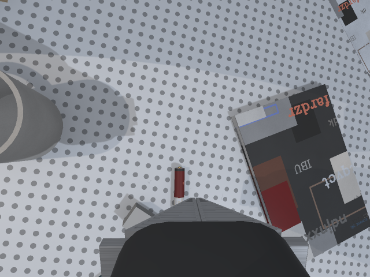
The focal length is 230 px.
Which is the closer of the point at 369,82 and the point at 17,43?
the point at 17,43

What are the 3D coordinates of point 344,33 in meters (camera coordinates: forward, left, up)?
(0.295, -0.208, 0.138)

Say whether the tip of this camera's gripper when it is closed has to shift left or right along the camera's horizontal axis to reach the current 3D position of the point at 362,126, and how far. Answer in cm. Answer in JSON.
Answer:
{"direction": "right", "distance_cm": 22.4}

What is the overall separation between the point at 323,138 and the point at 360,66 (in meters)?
0.119

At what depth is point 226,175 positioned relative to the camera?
0.252 metres

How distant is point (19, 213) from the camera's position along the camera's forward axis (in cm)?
20.7

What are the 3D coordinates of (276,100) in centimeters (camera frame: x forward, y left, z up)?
(26.9, -10.9, 4.5)

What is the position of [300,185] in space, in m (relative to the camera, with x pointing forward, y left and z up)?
(0.259, -0.133, -0.053)

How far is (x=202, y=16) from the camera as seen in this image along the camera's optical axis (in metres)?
0.255

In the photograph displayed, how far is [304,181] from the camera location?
0.260 metres

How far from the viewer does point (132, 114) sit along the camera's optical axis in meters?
0.233

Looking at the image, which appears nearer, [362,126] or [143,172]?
[143,172]

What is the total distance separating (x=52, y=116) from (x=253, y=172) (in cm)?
20.6

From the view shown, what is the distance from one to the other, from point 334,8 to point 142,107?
0.920 feet

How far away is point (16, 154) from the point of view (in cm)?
16.0

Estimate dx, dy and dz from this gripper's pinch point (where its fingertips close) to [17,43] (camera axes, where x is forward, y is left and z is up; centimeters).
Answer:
(6.3, 16.4, 13.1)

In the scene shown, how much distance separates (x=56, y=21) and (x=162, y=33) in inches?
4.08

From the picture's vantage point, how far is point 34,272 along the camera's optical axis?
208mm

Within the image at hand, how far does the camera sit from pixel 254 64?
26.5cm

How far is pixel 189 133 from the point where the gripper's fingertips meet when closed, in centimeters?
10.5

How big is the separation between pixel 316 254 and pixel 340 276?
0.185 ft

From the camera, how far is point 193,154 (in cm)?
24.5

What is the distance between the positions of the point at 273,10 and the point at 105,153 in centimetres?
25.7
